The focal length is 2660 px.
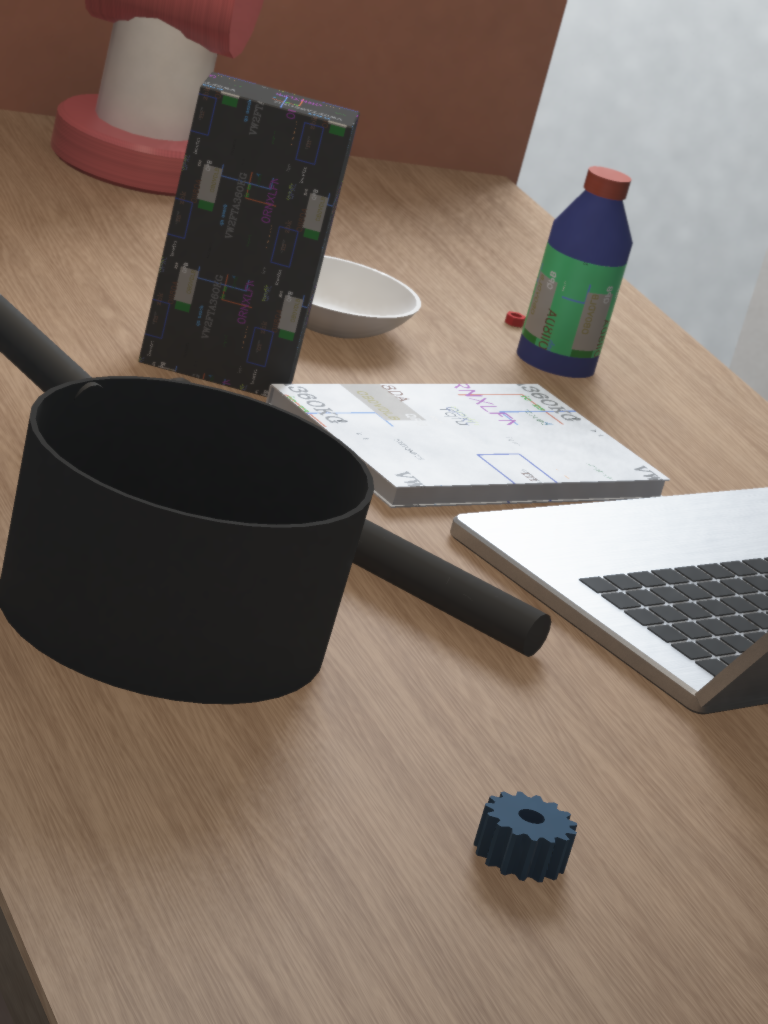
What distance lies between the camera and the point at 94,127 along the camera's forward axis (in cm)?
196.1

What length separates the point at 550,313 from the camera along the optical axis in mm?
1804

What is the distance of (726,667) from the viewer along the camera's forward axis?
1.353 meters

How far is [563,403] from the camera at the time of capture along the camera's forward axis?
1.724 meters

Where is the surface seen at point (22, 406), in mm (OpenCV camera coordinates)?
(-208, -61, 1530)

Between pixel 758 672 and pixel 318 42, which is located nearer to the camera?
pixel 758 672

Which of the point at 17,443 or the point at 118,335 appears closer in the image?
the point at 17,443

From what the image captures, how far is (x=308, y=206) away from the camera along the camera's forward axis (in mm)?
1593

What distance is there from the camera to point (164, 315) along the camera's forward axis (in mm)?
1628

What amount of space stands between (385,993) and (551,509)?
1.757 ft

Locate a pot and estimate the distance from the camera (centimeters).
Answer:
(168,567), 121.8 centimeters

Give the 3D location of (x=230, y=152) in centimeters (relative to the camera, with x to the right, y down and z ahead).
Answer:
(-9.1, -21.4, 158.6)

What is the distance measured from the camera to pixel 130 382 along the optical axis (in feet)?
4.419

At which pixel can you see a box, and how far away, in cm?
[247, 234], 160.3 cm

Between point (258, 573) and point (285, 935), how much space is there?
0.669ft

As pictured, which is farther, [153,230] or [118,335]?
[153,230]

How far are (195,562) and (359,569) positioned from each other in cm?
23.2

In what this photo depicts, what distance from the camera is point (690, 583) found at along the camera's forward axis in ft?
4.931

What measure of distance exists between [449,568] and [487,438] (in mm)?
241
